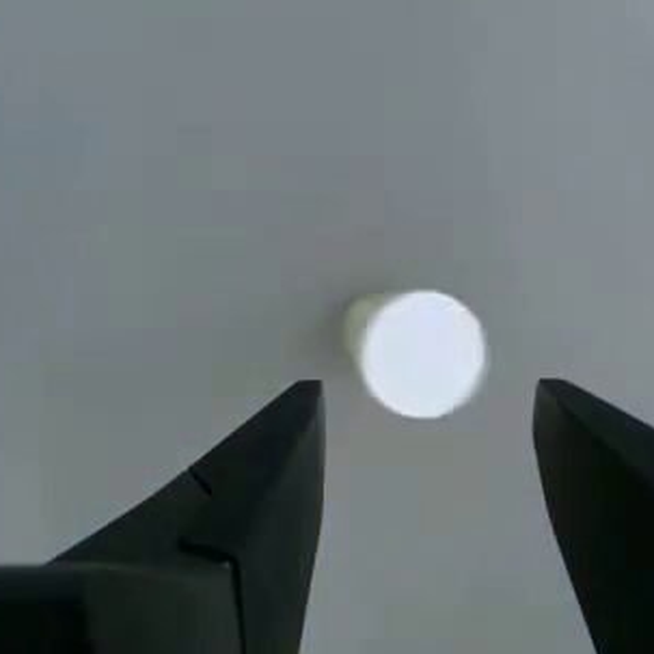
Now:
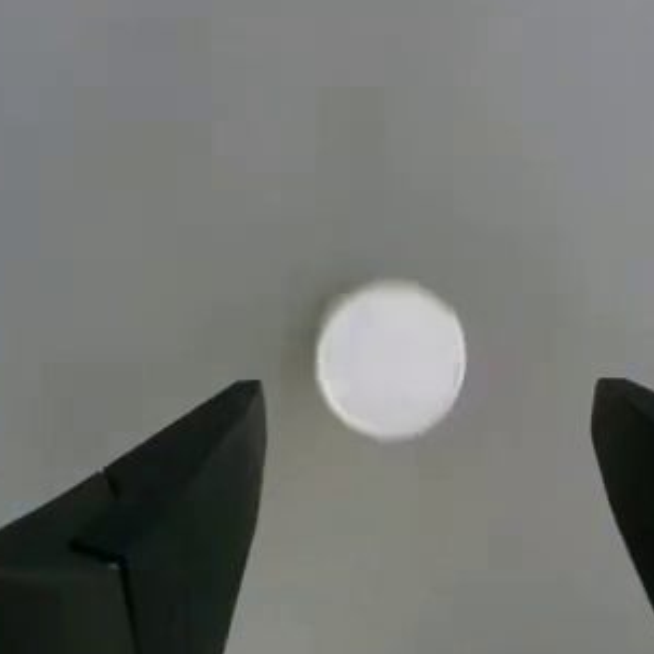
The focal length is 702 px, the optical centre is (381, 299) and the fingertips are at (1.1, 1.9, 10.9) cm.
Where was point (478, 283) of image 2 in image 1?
[488, 285]
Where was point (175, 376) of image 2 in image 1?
[206, 358]
